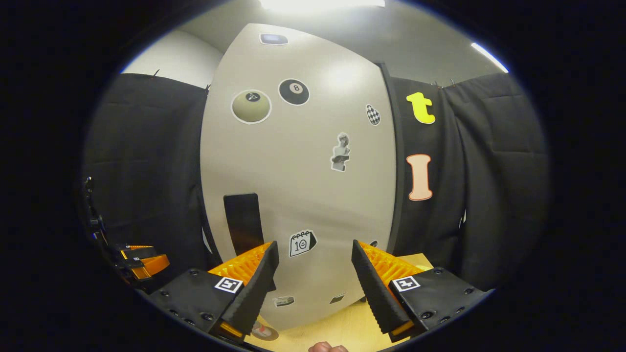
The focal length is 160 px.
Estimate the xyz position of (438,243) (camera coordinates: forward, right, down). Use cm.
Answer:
(65.6, 77.9, 45.0)

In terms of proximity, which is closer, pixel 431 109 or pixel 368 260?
pixel 368 260

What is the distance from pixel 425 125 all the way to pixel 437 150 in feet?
0.61

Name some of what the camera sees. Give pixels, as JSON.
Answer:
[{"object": "cabinet door", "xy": [298, 186]}]

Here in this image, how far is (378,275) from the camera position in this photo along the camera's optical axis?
0.08m

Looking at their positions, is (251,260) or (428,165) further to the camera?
(428,165)

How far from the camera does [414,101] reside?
0.72 m

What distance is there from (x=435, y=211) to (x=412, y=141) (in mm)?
509

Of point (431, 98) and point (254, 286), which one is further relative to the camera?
point (431, 98)

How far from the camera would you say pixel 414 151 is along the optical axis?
724mm

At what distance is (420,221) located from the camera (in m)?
0.73

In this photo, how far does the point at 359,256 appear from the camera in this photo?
11.8cm

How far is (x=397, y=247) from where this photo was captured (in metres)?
0.73

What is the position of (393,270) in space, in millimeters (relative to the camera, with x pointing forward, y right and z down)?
(82, 57, 72)

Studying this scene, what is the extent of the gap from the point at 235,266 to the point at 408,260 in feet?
2.95

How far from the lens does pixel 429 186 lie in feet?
2.38

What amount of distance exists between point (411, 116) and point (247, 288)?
1.03 m

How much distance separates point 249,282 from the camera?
71mm
